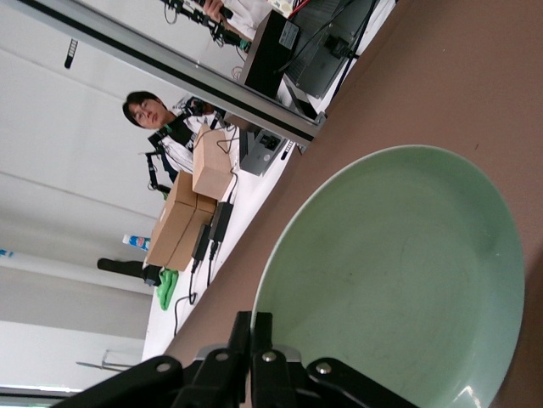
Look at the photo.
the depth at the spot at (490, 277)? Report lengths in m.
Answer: About 0.201 m.
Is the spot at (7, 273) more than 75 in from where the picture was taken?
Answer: Yes.
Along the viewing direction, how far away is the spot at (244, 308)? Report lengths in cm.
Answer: About 60.3 cm.
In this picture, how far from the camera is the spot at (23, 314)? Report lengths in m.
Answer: About 2.276 m.
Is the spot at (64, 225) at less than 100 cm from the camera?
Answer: No.
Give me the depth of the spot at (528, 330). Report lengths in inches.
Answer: About 8.3 in.
